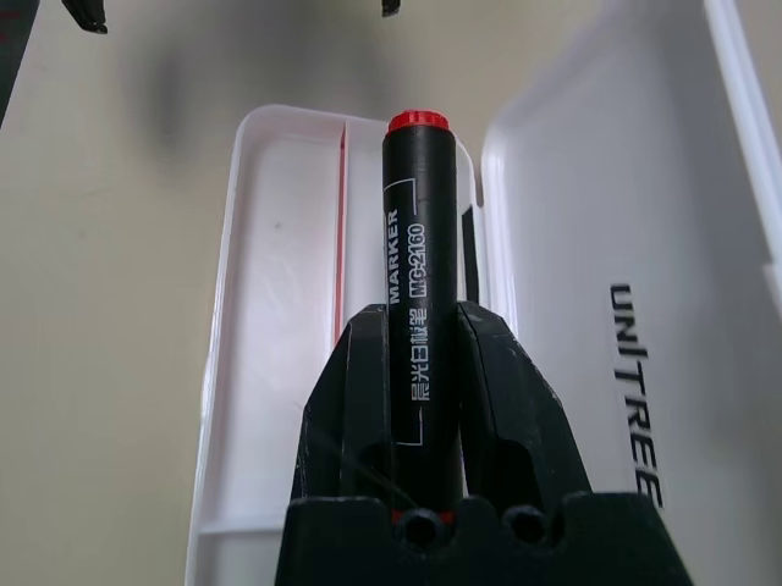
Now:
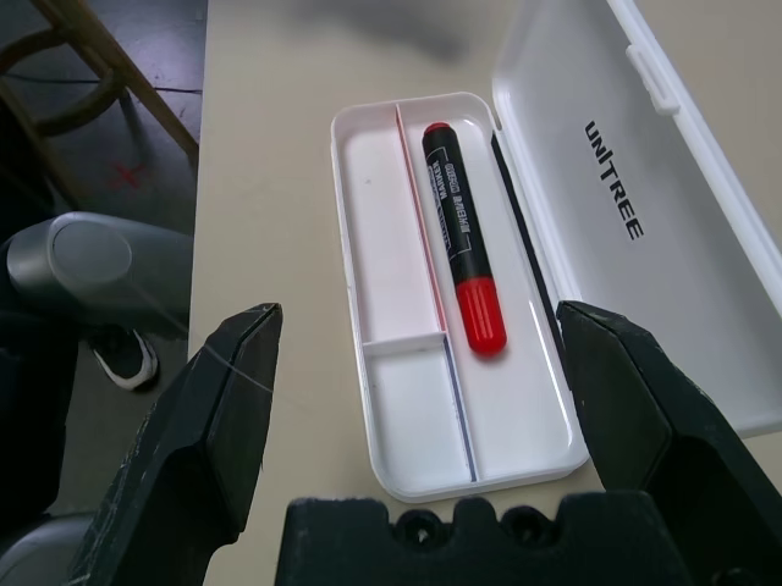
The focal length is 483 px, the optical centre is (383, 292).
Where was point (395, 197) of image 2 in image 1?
[309, 266]
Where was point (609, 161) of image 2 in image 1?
[636, 362]
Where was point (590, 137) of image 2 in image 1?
[616, 305]
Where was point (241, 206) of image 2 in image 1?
[64, 222]
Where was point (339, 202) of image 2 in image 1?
[221, 258]
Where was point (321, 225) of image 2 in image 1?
[188, 284]
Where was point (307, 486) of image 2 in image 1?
out of view
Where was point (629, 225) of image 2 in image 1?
[642, 476]
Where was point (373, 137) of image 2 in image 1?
[299, 156]
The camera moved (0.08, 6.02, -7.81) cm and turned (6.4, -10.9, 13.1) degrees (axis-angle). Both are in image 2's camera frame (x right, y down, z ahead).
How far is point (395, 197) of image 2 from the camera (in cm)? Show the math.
Match in image 1: (309, 266)
Lens distortion: small
With the camera's turn undone = (309, 266) rotated by (-6.4, 10.9, -13.1) degrees = (403, 327)
Shift in y = 327 - 197 = 130 px
Pixels from centre = 327 - 292 = 35 px
Depth = (focal length * move down - pixels from centre * move ahead) / shift = (483 * 6.02 - 35 * (-7.81)) / 130 = (2907.66 - (-273.35)) / 130 = 3181.01 / 130 = 24.5 cm
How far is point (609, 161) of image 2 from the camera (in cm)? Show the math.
Match in image 1: (636, 362)
Lens distortion: small
With the camera's turn undone = (636, 362) rotated by (-6.4, 10.9, -13.1) degrees = (791, 351)
Shift in y = 351 - 161 = 190 px
Pixels from centre = 351 - 292 = 59 px
Depth = (focal length * move down - pixels from centre * move ahead) / shift = (483 * 6.02 - 59 * (-7.81)) / 190 = (2907.66 - (-460.79)) / 190 = 3368.45 / 190 = 17.7 cm
